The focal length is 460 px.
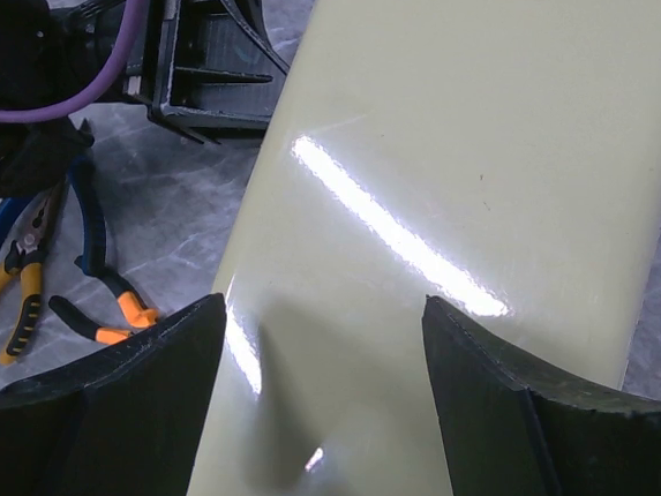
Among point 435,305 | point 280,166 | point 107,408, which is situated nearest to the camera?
point 107,408

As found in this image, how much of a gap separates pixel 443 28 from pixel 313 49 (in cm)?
5.2

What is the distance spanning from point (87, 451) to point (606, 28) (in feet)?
0.62

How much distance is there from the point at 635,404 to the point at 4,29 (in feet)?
0.98

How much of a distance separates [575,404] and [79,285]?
0.41 m

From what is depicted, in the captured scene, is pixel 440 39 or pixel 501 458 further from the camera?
pixel 440 39

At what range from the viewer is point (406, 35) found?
173mm

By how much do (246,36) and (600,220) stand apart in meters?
0.19

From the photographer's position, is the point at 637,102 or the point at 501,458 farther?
the point at 637,102

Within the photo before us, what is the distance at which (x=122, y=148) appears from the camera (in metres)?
0.40

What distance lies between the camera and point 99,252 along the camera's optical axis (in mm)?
364

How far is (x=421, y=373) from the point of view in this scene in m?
0.15

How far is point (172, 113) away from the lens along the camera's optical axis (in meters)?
0.23

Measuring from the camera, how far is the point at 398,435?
14.4 centimetres

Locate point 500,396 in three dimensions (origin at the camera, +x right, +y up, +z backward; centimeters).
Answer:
(2.9, -2.6, -7.7)

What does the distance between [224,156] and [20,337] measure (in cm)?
22.1

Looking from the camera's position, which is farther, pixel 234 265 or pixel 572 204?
pixel 234 265

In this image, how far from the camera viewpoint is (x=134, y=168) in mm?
394

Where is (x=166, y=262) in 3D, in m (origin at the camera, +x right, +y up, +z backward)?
(-0.135, -0.012, -0.376)

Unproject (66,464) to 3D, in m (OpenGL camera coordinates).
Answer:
(-0.038, -0.031, -0.065)

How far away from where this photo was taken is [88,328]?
36.3cm

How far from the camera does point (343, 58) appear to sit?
179 mm

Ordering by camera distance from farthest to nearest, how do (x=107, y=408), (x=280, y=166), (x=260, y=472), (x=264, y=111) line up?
(x=264, y=111)
(x=280, y=166)
(x=260, y=472)
(x=107, y=408)
